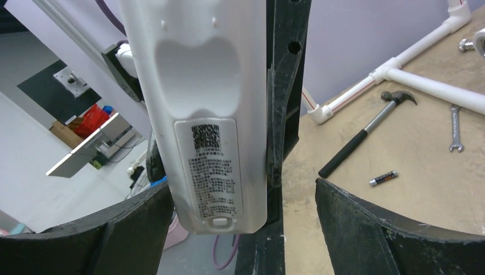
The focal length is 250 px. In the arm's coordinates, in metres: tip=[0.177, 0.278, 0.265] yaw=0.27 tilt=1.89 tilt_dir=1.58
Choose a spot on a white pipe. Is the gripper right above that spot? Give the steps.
White pipe: at (464, 97)
Where the gripper would land: below the picture
Offset right in the picture: about 0.264 m
Offset up in the picture: about 0.245 m
Picture right, in the arm's axes = (cos(yaw), sin(yaw)) = (cos(0.27), sin(0.27)) = (0.964, 0.267)
Picture up, in the arm's axes = (-sin(yaw), cos(yaw)) = (-0.267, 0.964)
Move = offset right * picture right + offset up * picture up = 0.264 * (0.964, 0.267) + 0.245 * (-0.267, 0.964) = (0.189, 0.307) m
Goal = tip + move = (0.177, 0.278) + (0.189, 0.307) = (0.366, 0.585) m
Length of the move = sqrt(0.189^2 + 0.307^2) = 0.361 m
Lined up (within 0.02 m)? 0.361 >= 0.02, so no
